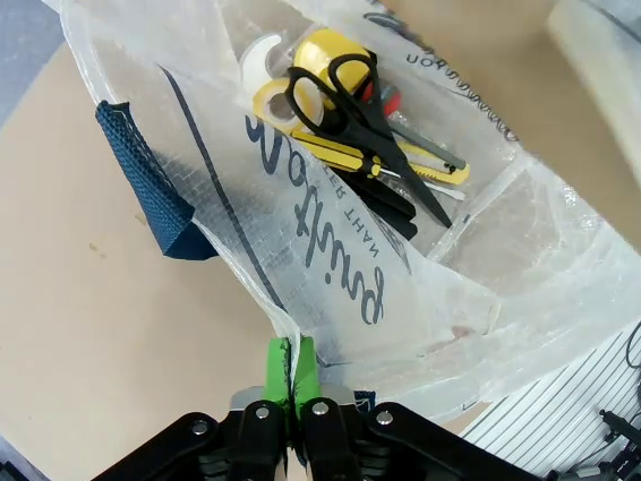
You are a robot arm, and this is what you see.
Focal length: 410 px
viewer distance to the spot at pixel [128, 378] (cm): 37.9
3D dist the spot at pixel [111, 375] to the spot at pixel [128, 378] (cm): 2.0
range to the spot at pixel [167, 292] (cm): 37.1
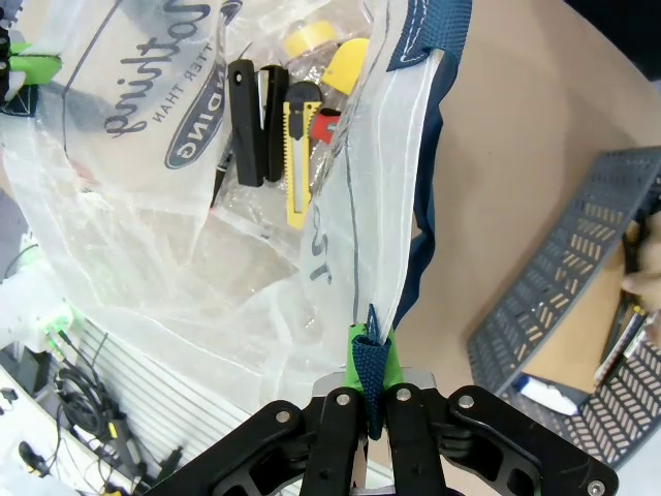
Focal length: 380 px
viewer distance to the spot at pixel [328, 443] (cm): 8.3
3D dist the spot at pixel [334, 442] to the spot at pixel [409, 429] (cm): 1.9
range to the spot at pixel [334, 442] (cm): 8.3
